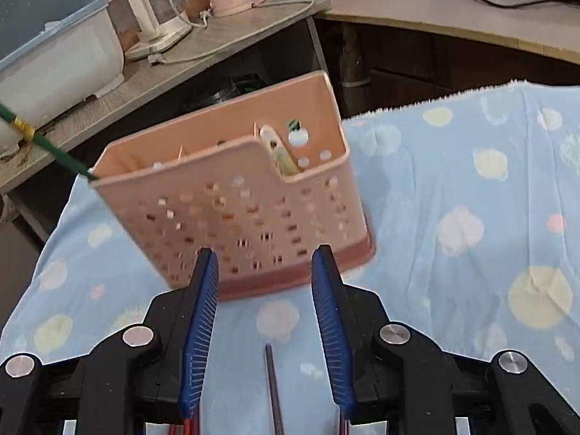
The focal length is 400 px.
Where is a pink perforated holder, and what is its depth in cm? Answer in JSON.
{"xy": [184, 184], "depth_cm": 25.9}
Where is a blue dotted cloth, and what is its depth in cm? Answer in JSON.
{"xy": [526, 225], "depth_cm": 26.9}
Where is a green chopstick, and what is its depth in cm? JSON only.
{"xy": [63, 158], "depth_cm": 25.3}
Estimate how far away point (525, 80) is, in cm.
54.6
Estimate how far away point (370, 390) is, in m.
0.064
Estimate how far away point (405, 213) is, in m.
0.334
